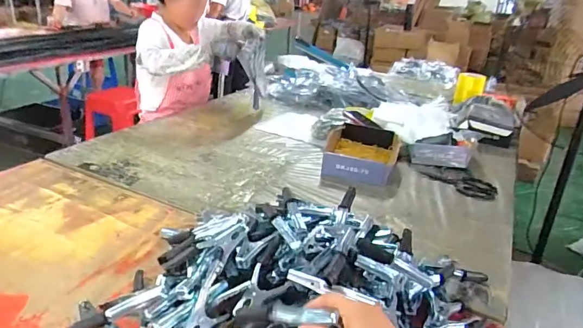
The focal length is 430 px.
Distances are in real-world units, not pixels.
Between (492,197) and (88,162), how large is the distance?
3.819 feet

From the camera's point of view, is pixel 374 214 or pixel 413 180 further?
pixel 413 180

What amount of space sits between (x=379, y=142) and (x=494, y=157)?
1.387 ft

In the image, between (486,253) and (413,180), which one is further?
(413,180)

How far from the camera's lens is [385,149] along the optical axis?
4.756 feet

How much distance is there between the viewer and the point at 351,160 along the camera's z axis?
1.260 meters

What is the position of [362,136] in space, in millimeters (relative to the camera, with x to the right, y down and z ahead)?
(243, -95, 1471)

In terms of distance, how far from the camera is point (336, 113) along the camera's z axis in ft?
5.423

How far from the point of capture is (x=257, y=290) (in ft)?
2.224

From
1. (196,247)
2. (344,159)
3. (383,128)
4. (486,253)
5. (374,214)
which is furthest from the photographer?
(383,128)

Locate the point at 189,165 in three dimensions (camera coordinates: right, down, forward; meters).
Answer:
(-0.299, 0.006, 1.267)

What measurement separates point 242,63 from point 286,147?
0.421 m

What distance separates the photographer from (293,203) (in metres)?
0.815

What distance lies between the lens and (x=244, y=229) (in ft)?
2.468

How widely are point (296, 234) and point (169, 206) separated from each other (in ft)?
1.427

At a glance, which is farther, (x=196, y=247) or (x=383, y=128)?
(x=383, y=128)

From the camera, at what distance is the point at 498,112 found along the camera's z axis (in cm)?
187.8

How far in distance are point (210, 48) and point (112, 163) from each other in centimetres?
60.4

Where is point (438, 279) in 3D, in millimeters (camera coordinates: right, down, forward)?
(259, 203, 758)

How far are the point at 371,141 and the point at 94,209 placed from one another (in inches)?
34.59

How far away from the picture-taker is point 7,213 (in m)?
0.974

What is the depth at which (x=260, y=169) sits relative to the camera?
128.8cm

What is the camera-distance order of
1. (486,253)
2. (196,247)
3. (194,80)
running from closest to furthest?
(196,247) < (486,253) < (194,80)
